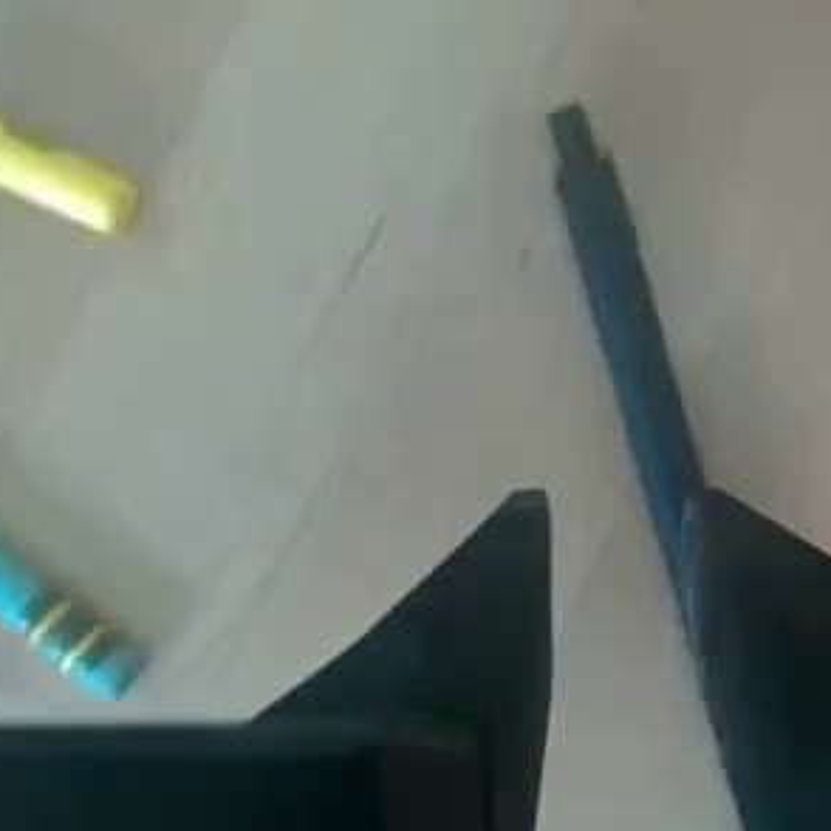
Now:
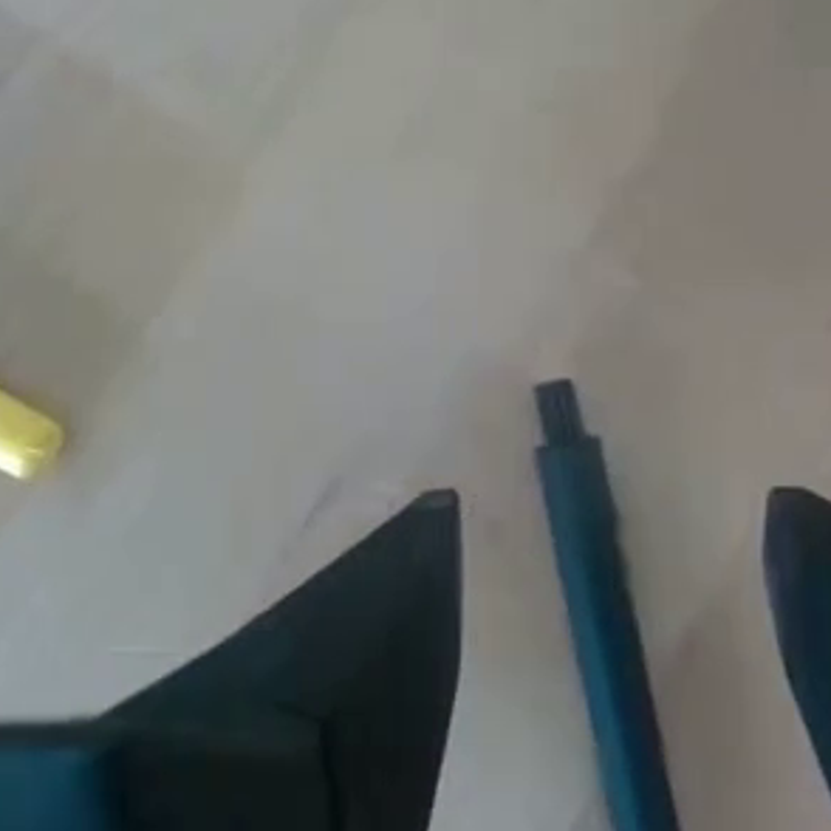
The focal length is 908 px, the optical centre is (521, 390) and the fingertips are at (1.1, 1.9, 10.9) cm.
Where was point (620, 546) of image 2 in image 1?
[640, 260]
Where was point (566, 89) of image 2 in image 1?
out of view
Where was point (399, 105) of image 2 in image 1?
out of view
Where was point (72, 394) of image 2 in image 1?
[141, 155]
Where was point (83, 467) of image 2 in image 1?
[157, 220]
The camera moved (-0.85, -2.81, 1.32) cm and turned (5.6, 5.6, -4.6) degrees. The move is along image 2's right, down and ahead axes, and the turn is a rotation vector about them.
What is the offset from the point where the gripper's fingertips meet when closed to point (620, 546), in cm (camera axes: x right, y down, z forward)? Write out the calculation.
Match in image 1: (640, 260)
Lens distortion: small
Corrected for the turn = (640, 260) rotated by (-5.6, -5.6, 4.6) degrees = (556, 357)
Parallax in y = 357 - 546 = -189 px
Pixels from centre = 357 - 390 = -33 px
Depth = (focal length * move down - pixels from centre * move ahead) / parallax = (908 * (-2.81) - (-33) * 1.32) / (-189) = (-2551.48 - (-43.56)) / (-189) = -2507.92 / (-189) = 13.3 cm
Right of the camera = (x - centre x) * depth / focal length = (620 - 521) * 13.3 / 908 = 1.5 cm
Down from the camera = (y - centre y) * depth / focal length = (546 - 390) * 13.3 / 908 = 2.3 cm
Offset = (right, down, depth) - fingertips = (1.5, 2.3, 13.3) - (1.1, 1.9, 10.9) = (0.4, 0.4, 2.4) cm
Between the fingers? no
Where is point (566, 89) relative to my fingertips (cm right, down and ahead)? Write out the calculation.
Match in image 1: out of view, so can't triangulate
Estimated depth: about 13.7 cm
Right of the camera = (x - centre x) * depth / focal length = (566 - 521) * 13.7 / 908 = 0.7 cm
Down from the camera = (y - centre y) * depth / focal length = (89 - 390) * 13.7 / 908 = -4.5 cm
Offset = (right, down, depth) - fingertips = (0.7, -4.5, 13.7) - (1.1, 1.9, 10.9) = (-0.4, -6.4, 2.8) cm
Between the fingers? no
